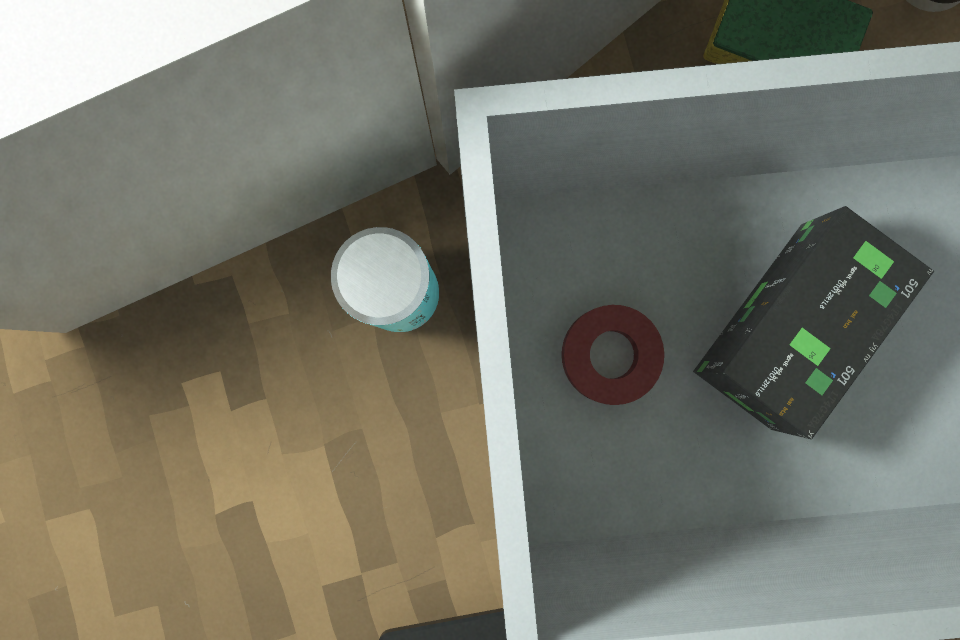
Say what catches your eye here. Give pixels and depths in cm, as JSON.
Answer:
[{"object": "can", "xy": [384, 280], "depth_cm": 48.9}, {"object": "sponge", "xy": [786, 29], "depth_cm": 59.8}]

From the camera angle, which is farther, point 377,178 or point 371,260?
point 377,178

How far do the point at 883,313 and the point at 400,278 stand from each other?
28.7 centimetres

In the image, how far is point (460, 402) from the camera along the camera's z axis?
62.0cm

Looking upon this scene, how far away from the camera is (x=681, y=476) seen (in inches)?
24.22

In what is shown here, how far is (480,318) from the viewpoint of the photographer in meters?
0.402

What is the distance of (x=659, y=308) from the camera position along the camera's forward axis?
0.620m

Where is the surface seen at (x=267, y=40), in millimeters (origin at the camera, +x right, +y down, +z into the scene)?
(-75, -98, 322)

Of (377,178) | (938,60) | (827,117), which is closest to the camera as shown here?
(938,60)

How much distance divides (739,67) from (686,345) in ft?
0.818

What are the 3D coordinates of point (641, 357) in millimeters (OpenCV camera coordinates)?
(106, 25, 600)

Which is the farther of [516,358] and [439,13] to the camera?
[516,358]

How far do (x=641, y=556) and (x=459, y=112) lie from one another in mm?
293

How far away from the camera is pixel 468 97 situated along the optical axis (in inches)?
16.01

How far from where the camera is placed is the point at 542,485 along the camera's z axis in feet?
2.017

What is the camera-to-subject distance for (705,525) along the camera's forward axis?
614 mm

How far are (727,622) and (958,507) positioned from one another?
0.281 m

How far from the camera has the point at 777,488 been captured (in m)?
0.615
